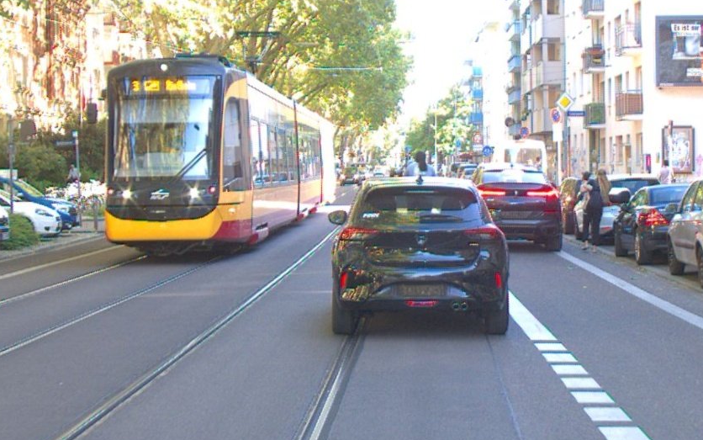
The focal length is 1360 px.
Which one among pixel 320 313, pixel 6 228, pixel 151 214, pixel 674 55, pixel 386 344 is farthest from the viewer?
pixel 674 55

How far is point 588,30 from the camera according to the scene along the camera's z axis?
238ft

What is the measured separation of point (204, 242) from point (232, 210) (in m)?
0.72

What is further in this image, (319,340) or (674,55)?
(674,55)

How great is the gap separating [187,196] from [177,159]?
939mm

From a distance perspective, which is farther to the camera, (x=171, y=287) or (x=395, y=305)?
(x=171, y=287)

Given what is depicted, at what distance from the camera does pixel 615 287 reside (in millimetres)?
18455

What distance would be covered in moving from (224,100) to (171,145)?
6.49ft

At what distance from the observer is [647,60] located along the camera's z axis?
183 feet

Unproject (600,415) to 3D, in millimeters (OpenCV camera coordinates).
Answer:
(1592, 1190, 8639)

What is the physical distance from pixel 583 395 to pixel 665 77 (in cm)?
4722

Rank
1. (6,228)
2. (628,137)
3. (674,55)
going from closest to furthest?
(6,228) → (674,55) → (628,137)

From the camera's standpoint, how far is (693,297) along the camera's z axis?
55.8ft

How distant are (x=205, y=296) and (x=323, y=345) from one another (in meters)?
5.25

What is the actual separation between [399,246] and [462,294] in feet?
2.34

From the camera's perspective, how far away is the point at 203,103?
80.5 ft

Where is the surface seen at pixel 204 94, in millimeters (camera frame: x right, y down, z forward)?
(-2622, -2148, 24478)

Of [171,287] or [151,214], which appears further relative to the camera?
[151,214]

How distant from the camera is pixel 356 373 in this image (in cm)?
1035

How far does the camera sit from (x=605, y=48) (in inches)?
2659

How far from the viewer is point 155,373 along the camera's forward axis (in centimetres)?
1074

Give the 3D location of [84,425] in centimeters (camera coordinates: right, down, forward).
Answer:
(-166, 122, 864)

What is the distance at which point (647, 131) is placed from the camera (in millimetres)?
56438
